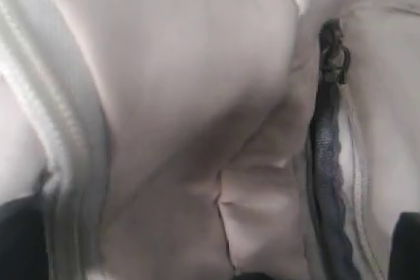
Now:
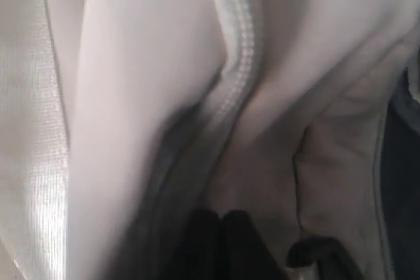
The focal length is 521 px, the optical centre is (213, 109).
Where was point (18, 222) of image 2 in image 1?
hidden
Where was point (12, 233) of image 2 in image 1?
hidden
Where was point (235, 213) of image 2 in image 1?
on the gripper
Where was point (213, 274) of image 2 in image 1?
on the gripper
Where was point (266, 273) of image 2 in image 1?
on the gripper
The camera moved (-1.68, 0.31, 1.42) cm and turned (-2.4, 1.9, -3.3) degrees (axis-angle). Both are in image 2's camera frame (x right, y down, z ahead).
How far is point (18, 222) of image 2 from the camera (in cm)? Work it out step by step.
In image 1: hidden, so can't triangulate
Depth ≈ 16.9 cm
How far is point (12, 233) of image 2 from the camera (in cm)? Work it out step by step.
In image 1: hidden, so can't triangulate
Depth ≈ 16.8 cm
